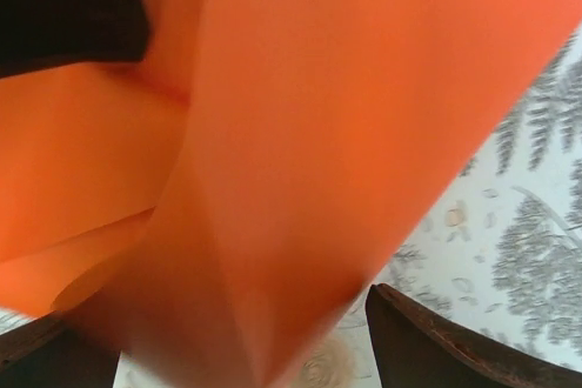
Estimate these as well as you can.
Does reaching the orange paper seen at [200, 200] mean moving the hand left or right? -> left
What advance is still needed to bring the fingertips level with the orange paper in centimeters? Leave out the unit. -> 3.0
